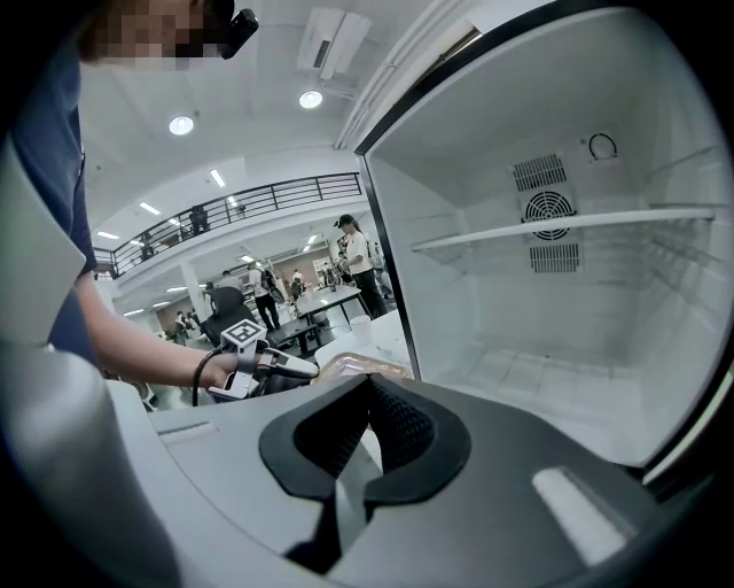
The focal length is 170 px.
Distance of the surface at 216,217 from the lens?
Answer:
~3.27 m
Depth check: is the surface at 510,296 in front of the surface at 275,151 from the camera's point of view? Yes or no?
Answer:
yes
is the surface at 233,214 more distant from the lens than the surface at 476,161
Yes or no?
Answer:
yes
Depth reading at the surface at 389,255?
Answer:
~0.26 m
